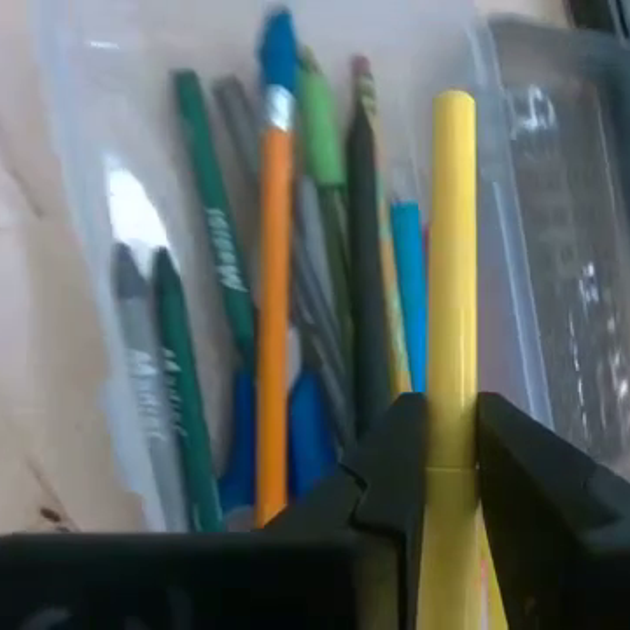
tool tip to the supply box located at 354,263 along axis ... 7.5 centimetres
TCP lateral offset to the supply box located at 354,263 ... left: 2.2 centimetres
